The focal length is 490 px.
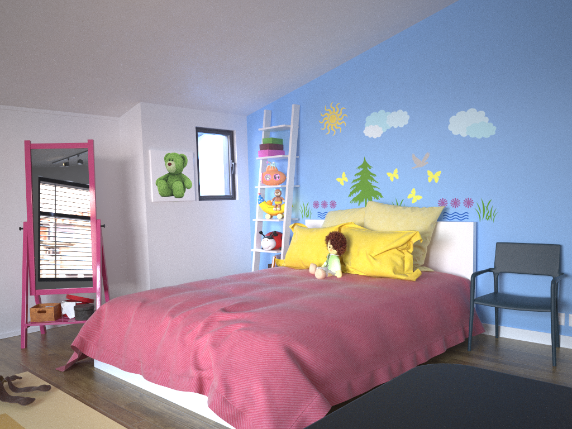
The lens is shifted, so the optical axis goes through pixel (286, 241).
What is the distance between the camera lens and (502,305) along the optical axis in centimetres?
304

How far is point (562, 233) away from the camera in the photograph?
10.4 ft

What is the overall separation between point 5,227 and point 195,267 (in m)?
1.59

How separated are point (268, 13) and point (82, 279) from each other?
229 cm

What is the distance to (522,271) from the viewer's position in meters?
3.26

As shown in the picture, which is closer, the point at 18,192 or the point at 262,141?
the point at 18,192

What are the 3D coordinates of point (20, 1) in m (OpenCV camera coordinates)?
(-1.38, -1.24, 2.57)

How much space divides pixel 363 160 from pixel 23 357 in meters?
2.92

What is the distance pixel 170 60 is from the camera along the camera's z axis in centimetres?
351

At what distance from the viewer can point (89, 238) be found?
12.1ft

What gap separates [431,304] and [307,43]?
2.11m

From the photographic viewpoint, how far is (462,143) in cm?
355

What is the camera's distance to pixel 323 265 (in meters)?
3.54

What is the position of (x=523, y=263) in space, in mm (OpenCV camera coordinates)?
(1565, 143, 3264)

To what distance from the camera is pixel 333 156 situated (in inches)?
170

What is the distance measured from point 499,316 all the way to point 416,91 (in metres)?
1.76

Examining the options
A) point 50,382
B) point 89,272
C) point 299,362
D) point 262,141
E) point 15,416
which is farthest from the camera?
point 262,141

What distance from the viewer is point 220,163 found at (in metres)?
4.89

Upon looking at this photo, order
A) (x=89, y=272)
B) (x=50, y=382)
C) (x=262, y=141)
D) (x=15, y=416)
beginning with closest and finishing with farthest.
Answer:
(x=15, y=416), (x=50, y=382), (x=89, y=272), (x=262, y=141)

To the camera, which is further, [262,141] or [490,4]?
[262,141]

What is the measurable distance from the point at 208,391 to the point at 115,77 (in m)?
2.52

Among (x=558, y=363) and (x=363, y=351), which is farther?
(x=558, y=363)

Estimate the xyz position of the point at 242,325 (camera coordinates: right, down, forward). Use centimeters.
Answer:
(-20, 39, 227)
